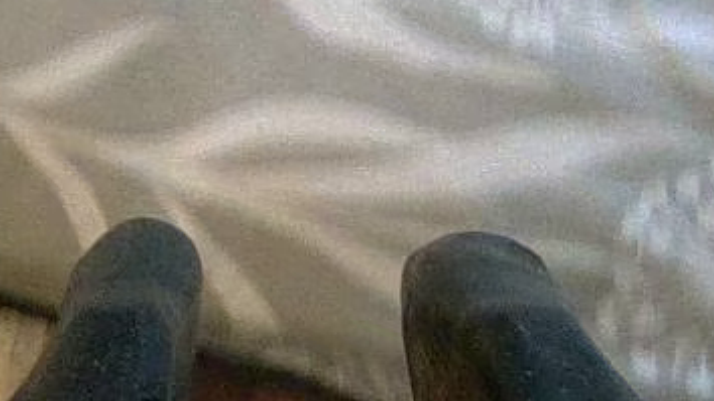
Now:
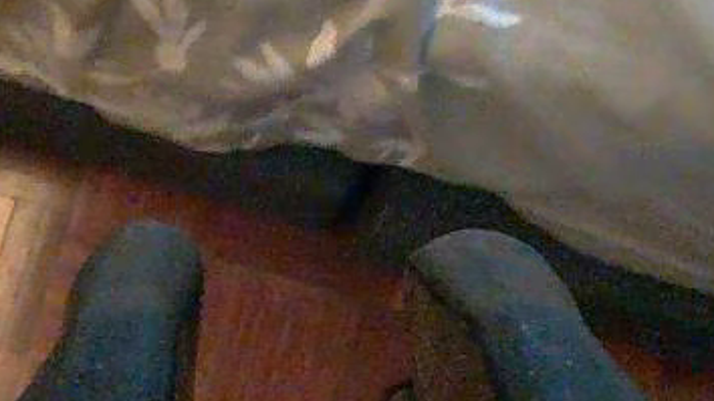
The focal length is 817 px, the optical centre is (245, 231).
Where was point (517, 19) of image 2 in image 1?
out of view
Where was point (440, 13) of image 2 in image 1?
out of view
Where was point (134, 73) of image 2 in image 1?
out of view
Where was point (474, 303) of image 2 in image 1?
on the gripper
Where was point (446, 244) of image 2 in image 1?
on the gripper
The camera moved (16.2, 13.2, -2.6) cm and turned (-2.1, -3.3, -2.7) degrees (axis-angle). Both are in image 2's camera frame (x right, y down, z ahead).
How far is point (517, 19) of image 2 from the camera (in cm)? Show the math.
Match in image 1: out of view, so can't triangulate
Depth ≈ 25.2 cm
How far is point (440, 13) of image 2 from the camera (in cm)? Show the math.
Match in image 1: out of view, so can't triangulate
Depth ≈ 25.5 cm
